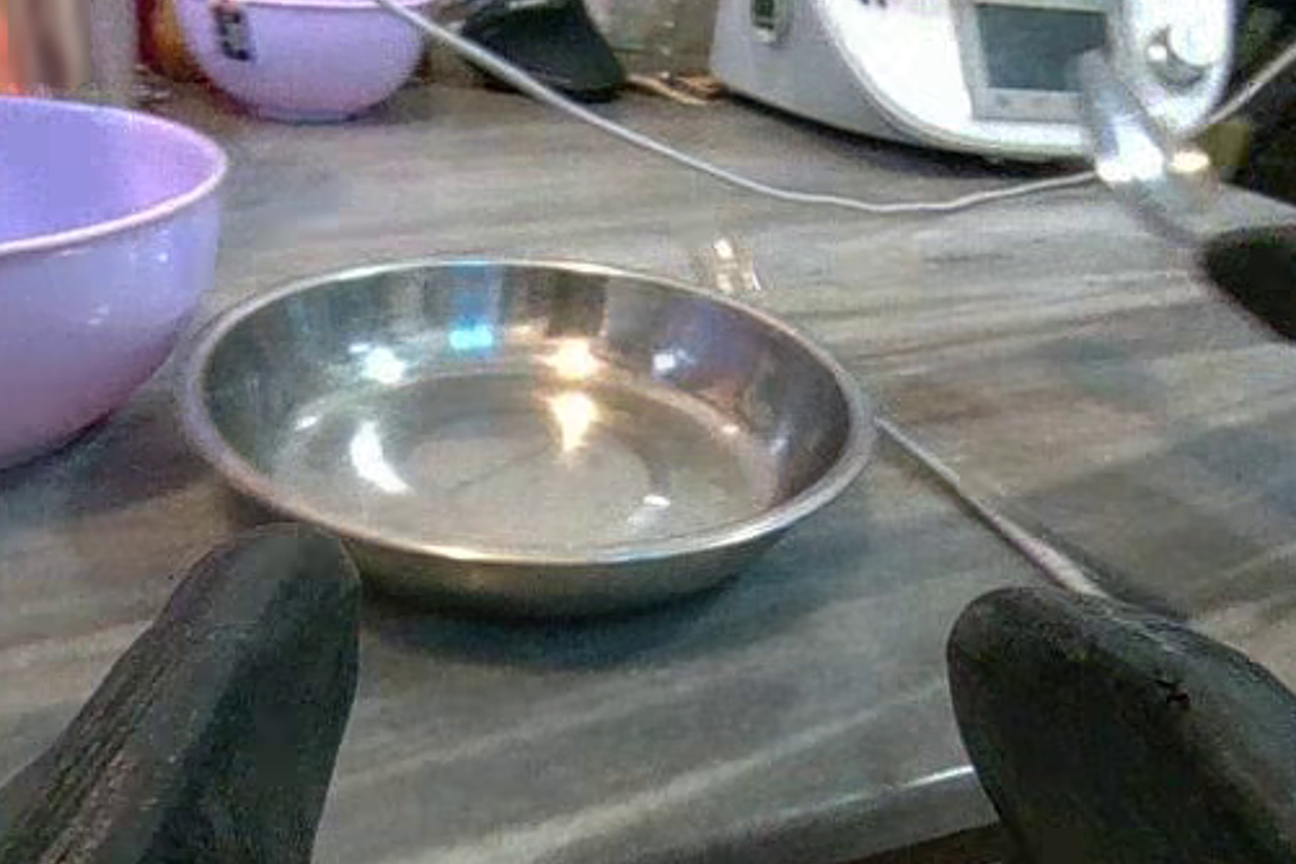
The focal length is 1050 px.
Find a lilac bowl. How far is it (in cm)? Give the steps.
Location: (285, 40)
Edges: (187, 45), (422, 45)
Size in pixels = 422 − 187 = 235 px
Actual size ≈ 12.2 cm
Depth = focal length × actual size / size in pixels = 1050 × 12.2 / 235 = 54.5 cm
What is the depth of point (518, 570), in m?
0.189
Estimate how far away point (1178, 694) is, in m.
0.072
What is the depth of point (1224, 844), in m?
0.066
